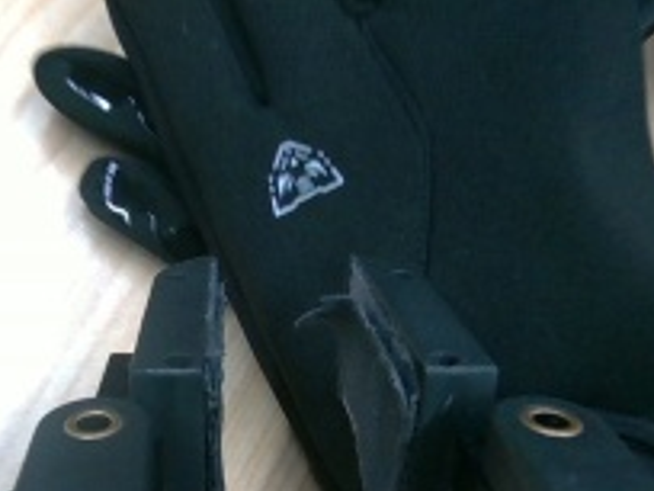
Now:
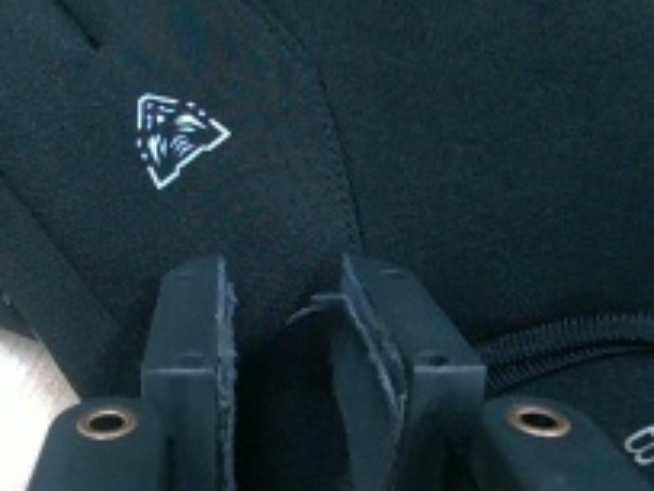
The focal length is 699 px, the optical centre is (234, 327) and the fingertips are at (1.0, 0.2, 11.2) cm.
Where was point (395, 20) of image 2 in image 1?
[508, 119]
